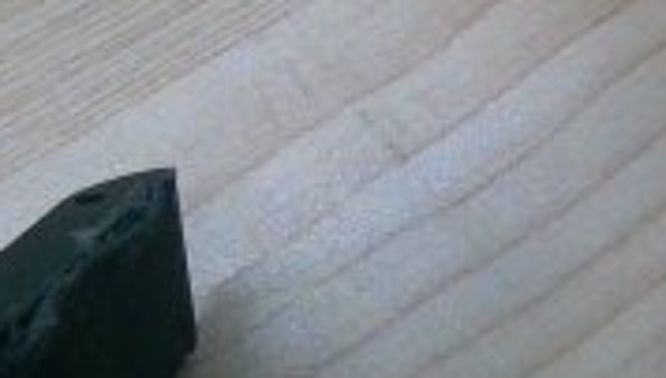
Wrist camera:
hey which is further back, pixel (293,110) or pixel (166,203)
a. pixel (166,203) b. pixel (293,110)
b
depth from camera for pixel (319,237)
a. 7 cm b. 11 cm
b
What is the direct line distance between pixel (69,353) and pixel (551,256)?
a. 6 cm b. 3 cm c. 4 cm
a
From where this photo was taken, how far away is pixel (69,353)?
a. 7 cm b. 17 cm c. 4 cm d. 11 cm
a
